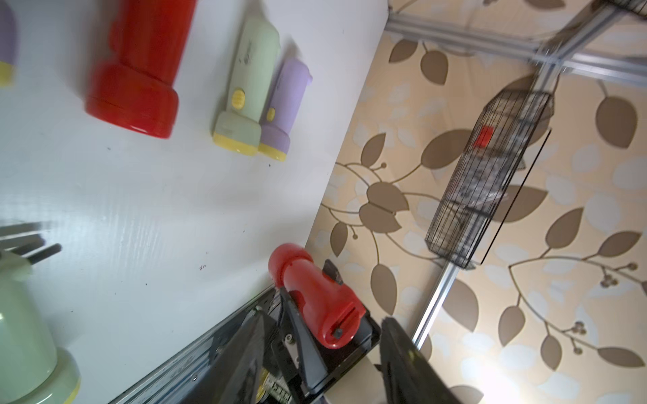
<question>In the wrist camera image, what side-to-side and up-down translation aligns the tool tip with the purple flashlight at pixel [295, 77], in centimeters?</question>
<answer>Translate 3.5 cm to the left and 9.1 cm up.</answer>
<question>How far do I shift left or right to line up with the red flashlight at pixel [288, 267], in centimeters?</question>
<answer>Just about 3.5 cm to the left.</answer>
<question>How far forward of the tool tip is the purple flashlight at pixel [295, 77], along the tool axis, in centimeters?</question>
<answer>That'd be 26.2 cm.</answer>
<question>Give the depth of the red flashlight at pixel [288, 267] relative to the camera. Report lengths in centimeters.</question>
<answer>22.8 cm or so.</answer>
